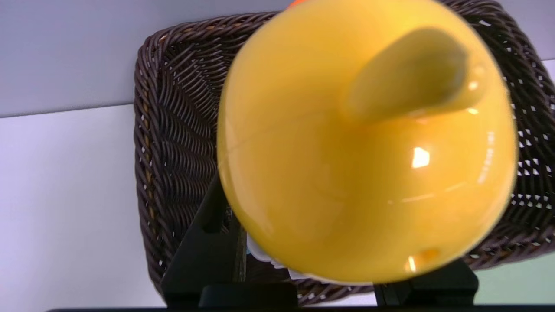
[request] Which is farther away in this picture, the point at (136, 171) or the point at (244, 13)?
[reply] the point at (244, 13)
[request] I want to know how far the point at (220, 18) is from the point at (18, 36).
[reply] 0.156m
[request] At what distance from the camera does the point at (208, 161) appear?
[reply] 0.263m
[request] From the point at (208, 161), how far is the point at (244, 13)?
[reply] 0.131m
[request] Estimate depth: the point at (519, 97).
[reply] 0.217m
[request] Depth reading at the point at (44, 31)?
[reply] 0.212m
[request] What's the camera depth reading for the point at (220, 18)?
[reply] 0.211m
